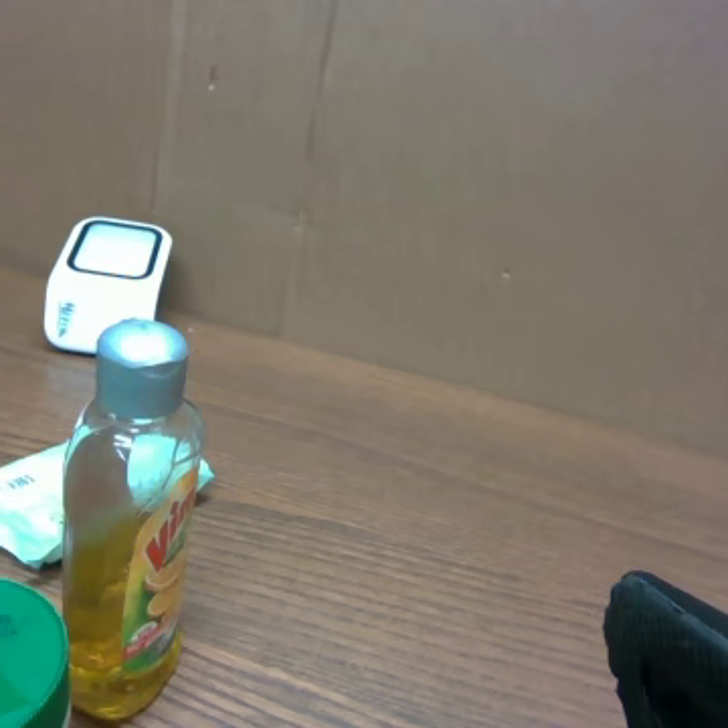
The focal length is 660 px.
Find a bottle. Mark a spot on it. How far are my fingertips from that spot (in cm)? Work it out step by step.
Where the fingertips would meet: at (291, 601), depth ≈ 9.5 cm
Bottle: at (134, 443), depth ≈ 22.4 cm
Ahead = object depth - fingertip depth = 22.4 - 9.5 = 12.9 cm
Right of the fingertips ≈ -5.4 cm
Down from the fingertips ≈ -0.6 cm
Distance = √(ahead² + right² + down²) = √(12.9² + (-5.4)² + (-0.6)²) = 14.0 cm
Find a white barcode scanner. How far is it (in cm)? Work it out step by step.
Position in the image: (112, 261)
Opposite edges: (50, 273), (156, 299)
Apparent size = √((156 - 50)² + (299 - 273)²) = 109 px
Real size ≈ 9.0 cm
Distance = focal length · real size / apparent size = 660 · 9.0 / 109 = 54.5 cm
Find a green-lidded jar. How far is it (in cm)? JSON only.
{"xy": [9, 678], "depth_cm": 18.9}
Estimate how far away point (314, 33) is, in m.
0.551
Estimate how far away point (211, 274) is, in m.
0.660
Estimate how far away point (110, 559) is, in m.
0.234
